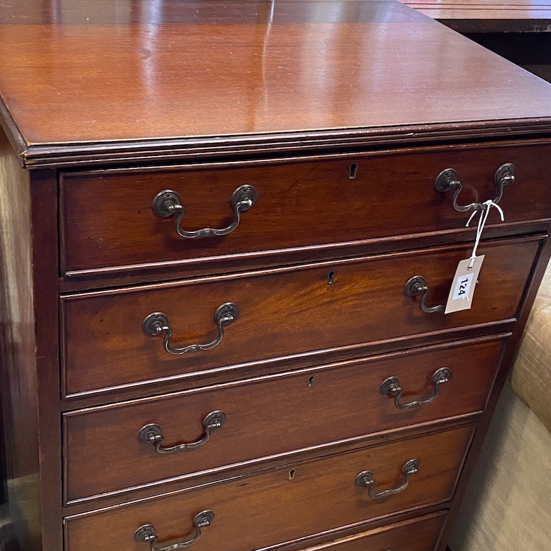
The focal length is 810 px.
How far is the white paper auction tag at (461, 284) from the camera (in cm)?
101.5
